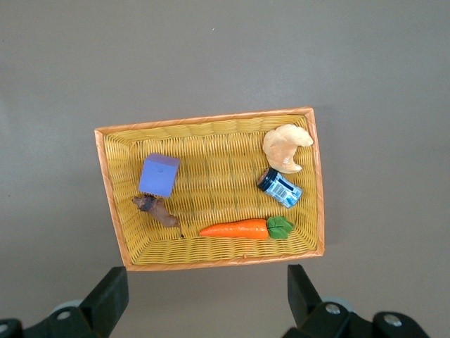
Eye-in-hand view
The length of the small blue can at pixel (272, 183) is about 8 centimetres.
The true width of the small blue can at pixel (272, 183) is 4 centimetres.
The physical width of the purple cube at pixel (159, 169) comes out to 6 centimetres.
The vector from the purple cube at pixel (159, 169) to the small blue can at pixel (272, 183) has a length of 21 centimetres.
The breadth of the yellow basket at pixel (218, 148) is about 40 centimetres.
